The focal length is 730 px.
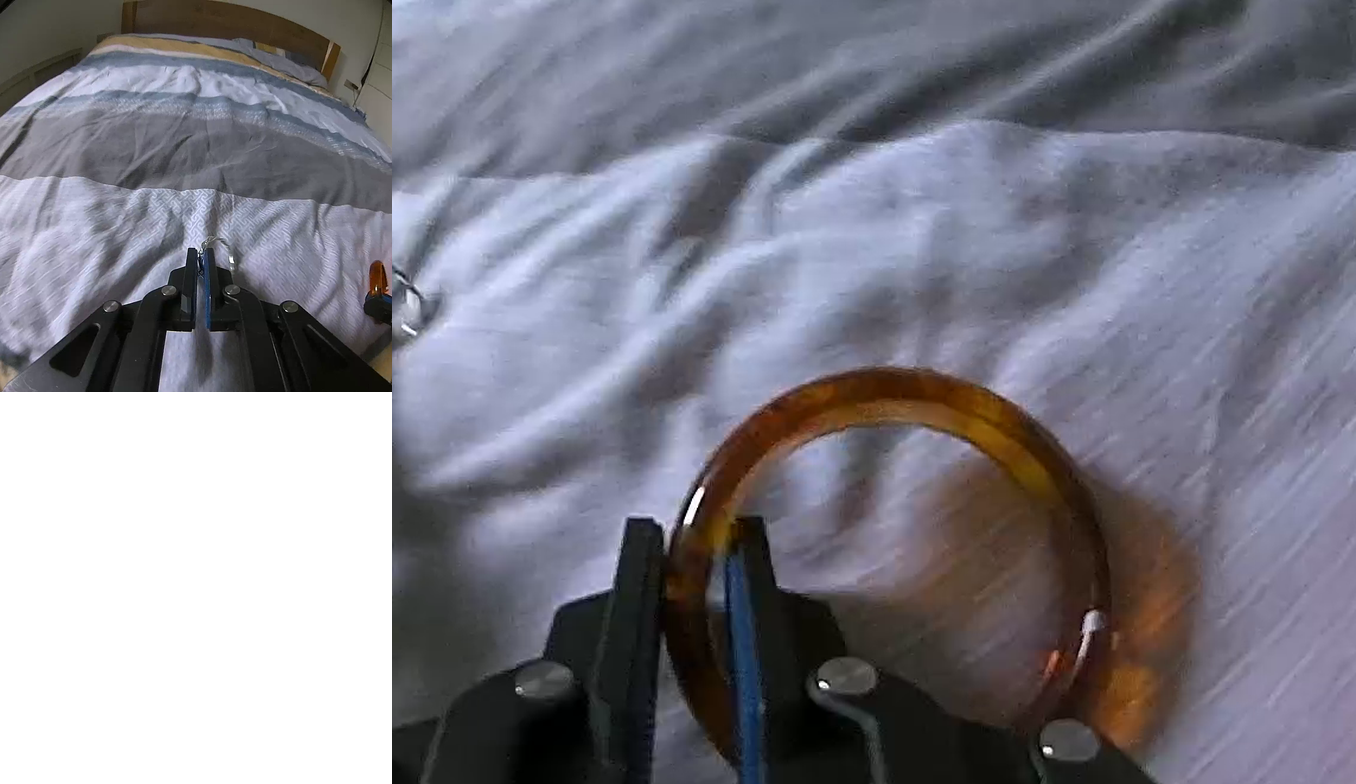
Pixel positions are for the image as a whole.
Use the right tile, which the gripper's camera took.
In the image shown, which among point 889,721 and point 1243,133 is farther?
point 1243,133

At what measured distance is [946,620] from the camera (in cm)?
12.0

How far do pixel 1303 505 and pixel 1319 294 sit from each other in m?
0.049

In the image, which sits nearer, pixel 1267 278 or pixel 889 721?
pixel 889 721

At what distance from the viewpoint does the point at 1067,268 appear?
0.155m

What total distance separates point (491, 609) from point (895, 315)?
0.352ft

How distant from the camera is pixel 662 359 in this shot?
0.163 meters

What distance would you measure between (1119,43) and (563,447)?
192mm

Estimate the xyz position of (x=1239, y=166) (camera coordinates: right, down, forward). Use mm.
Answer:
(95, -53, 160)

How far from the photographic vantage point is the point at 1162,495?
0.126 m

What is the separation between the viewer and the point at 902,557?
128 mm

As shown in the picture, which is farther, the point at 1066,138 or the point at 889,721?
the point at 1066,138

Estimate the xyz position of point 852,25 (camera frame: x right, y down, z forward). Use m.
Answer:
(-0.003, -0.125, 0.228)

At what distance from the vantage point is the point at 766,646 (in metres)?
0.083

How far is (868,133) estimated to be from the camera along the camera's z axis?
192 mm

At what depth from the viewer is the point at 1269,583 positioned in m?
0.112

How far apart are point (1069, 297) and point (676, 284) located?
95mm
